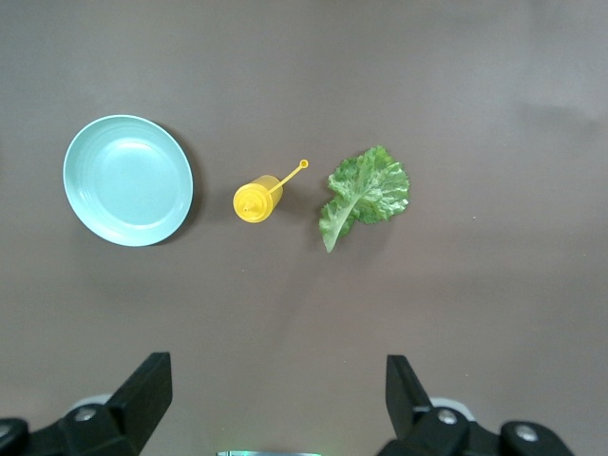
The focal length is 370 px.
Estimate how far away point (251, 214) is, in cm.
43.2
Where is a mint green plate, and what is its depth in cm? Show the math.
Pixel: (127, 175)
Opposite edges: (128, 115), (128, 245)
Apparent span = 245 − 115 = 130 px
Physical span ≈ 19.8 cm
Depth = focal length × physical span / apparent span = 370 × 19.8 / 130 = 56.4 cm
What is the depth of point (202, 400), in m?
0.664
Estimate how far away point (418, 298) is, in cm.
61.2
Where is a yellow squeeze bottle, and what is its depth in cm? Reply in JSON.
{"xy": [256, 199], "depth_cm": 42.8}
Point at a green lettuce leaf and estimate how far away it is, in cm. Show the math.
Pixel: (370, 182)
Opposite edges: (321, 214), (403, 170)
Apparent span = √((403 − 321)² + (214 − 170)²) = 93 px
Physical span ≈ 14.2 cm
Depth = focal length × physical span / apparent span = 370 × 14.2 / 93 = 56.5 cm
